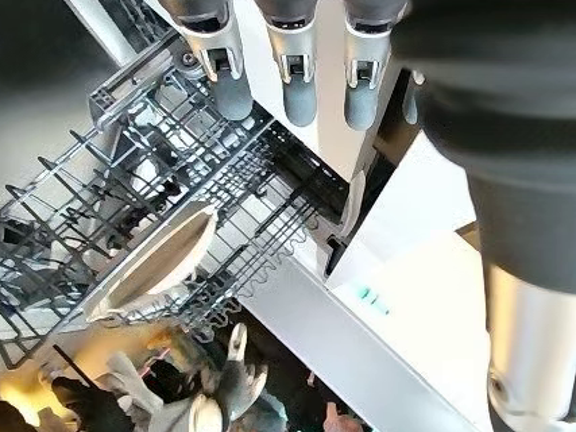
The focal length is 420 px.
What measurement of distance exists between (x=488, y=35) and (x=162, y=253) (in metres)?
0.57

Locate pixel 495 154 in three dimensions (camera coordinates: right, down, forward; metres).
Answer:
(0.033, -0.010, 0.065)

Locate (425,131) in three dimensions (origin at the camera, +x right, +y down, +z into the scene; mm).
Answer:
(26, -16, 78)

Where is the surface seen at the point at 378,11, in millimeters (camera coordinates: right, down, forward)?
(25, -56, 114)

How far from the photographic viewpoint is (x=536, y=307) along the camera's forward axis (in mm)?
89

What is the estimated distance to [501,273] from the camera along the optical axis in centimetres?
9.1

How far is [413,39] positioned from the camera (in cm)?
6.5

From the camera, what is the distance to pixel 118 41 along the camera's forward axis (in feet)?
2.16

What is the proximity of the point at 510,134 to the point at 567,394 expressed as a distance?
83mm

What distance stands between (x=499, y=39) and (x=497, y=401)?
11.7 cm

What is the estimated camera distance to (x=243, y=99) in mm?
169

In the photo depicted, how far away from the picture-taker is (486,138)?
2.59 inches

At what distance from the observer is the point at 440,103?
71 mm

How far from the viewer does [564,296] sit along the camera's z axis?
8.2 centimetres

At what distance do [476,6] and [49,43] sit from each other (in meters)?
0.65

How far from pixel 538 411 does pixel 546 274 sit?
0.06 meters

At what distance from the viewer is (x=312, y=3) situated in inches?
4.90
